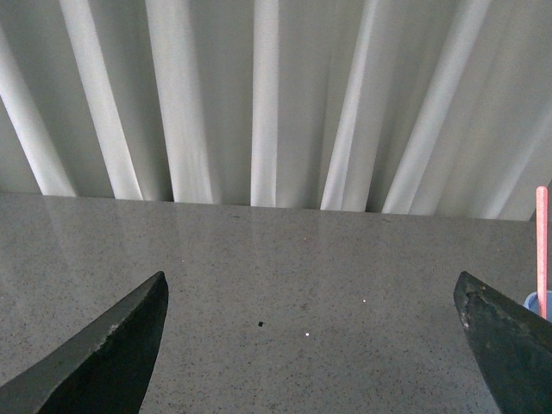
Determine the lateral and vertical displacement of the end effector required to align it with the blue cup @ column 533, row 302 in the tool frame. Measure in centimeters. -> You'd move 25.0 centimeters right and 18.0 centimeters down.
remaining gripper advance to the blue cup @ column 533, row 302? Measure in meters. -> About 0.173 meters, forward only.
